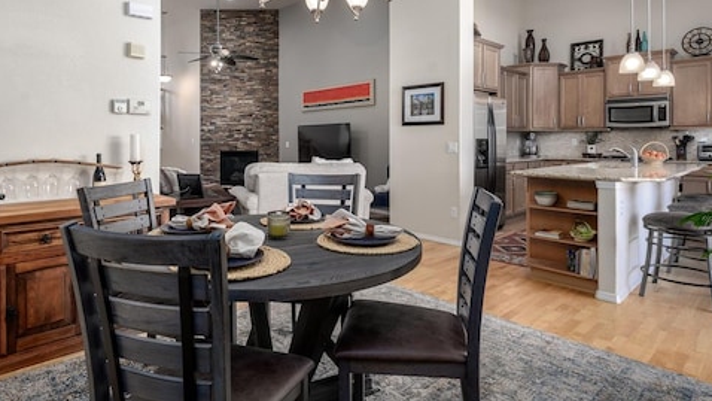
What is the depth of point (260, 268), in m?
1.333
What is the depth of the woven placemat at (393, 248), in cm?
160.3
